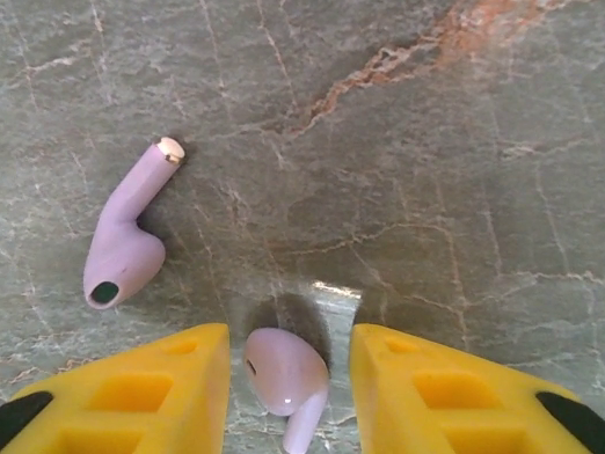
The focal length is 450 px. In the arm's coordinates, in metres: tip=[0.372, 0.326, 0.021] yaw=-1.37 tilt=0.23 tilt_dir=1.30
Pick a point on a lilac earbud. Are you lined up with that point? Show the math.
Lilac earbud: pixel (285, 367)
Going straight down, the gripper lands at: (291, 342)
Error right in the picture ≈ 0.000 m
Error up in the picture ≈ 0.000 m
Picture right, in the arm's axes = (cos(yaw), sin(yaw)) = (cos(-1.37), sin(-1.37)) = (0.199, -0.980)
Picture up, in the arm's axes = (-sin(yaw), cos(yaw)) = (0.980, 0.199)
Move = error right * picture right + error up * picture up = 0.000 * (0.199, -0.980) + 0.000 * (0.980, 0.199) = (0.000, 0.000) m
New position = tip + move = (0.372, 0.326) + (0.000, 0.000) = (0.372, 0.326) m
Length of the move = sqrt(0.000^2 + 0.000^2) = 0.000 m
Lined up (within 0.02 m)? 0.000 < 0.02, so yes
